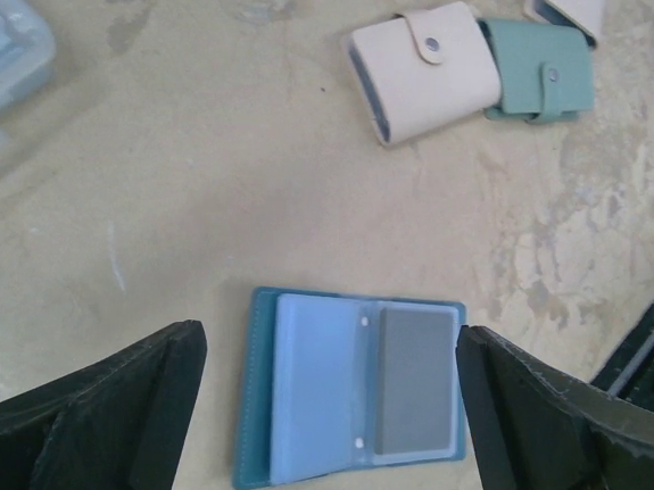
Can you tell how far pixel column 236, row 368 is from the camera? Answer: Approx. 271 mm
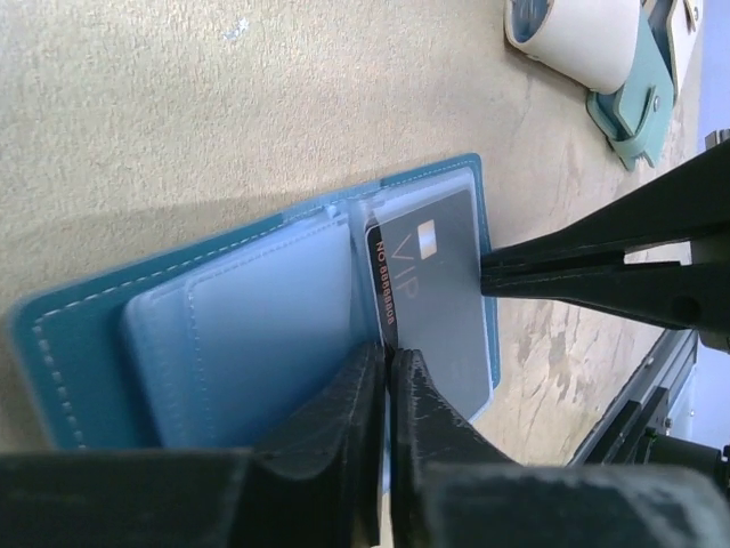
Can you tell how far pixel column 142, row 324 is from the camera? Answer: Approx. 98 mm
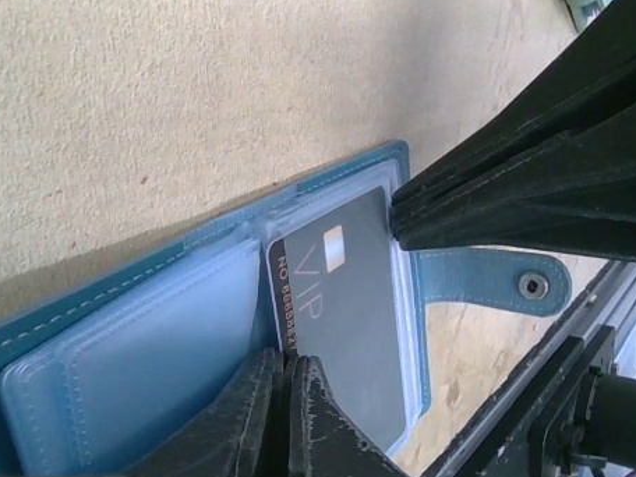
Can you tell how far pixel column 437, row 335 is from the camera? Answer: Approx. 245 mm
